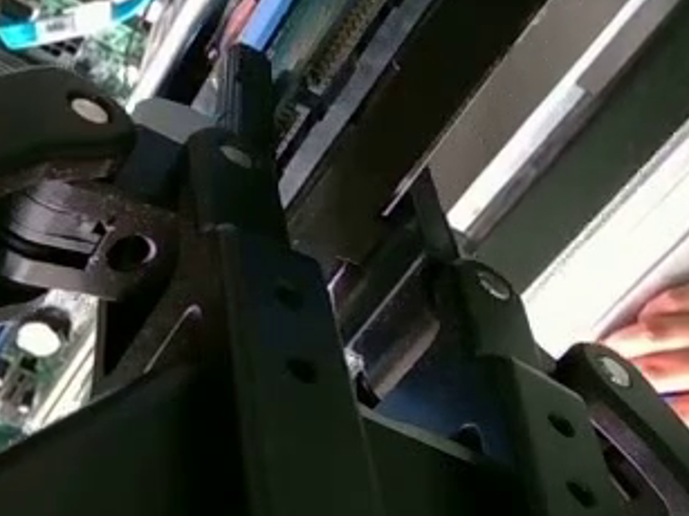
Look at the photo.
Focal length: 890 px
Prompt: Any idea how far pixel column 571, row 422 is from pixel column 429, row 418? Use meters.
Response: 0.023 m

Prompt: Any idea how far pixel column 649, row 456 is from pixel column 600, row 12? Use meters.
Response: 0.120 m

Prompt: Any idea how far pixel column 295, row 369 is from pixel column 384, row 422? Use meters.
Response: 0.015 m

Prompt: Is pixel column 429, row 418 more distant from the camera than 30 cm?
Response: no

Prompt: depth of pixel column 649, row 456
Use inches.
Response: 4.5 in

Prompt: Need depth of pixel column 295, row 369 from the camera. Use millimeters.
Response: 85 mm

